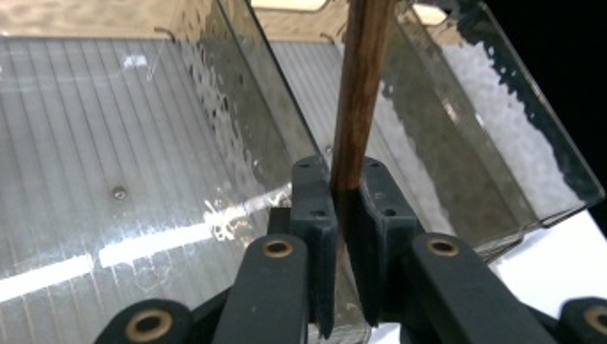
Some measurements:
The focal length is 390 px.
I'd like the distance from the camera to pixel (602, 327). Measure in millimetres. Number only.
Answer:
54
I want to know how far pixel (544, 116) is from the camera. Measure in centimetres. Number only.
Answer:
42.7
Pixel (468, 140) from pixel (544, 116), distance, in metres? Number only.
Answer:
0.171
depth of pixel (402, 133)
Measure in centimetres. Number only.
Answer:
37.5
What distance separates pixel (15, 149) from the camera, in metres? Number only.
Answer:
0.216
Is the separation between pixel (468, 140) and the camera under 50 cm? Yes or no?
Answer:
Yes
